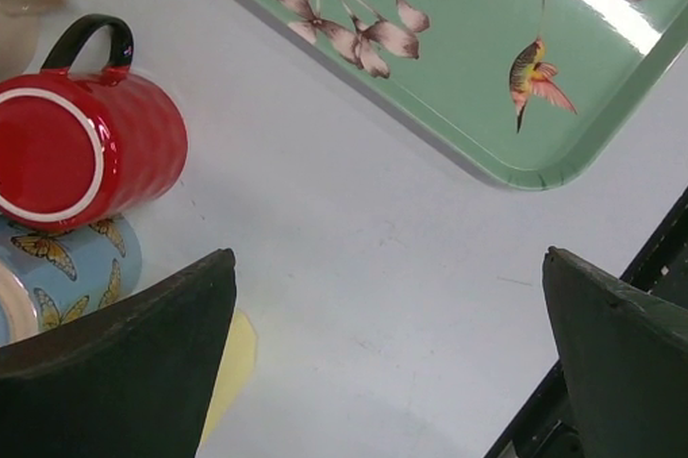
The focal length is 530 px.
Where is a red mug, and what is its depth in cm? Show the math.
Pixel: (68, 149)
Opposite edges: (34, 74), (117, 212)
Size in the image = √((117 − 34)² + (212 − 74)²) = 161 px
True size ≈ 8.0 cm
Distance from the camera = focal length × true size / size in the image = 530 × 8.0 / 161 = 26.3 cm
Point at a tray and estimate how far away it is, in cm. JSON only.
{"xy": [512, 4], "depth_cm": 32.6}
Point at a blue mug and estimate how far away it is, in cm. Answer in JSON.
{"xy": [29, 281], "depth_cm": 26.2}
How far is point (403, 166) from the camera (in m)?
0.35
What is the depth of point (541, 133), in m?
0.34
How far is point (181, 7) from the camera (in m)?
0.33
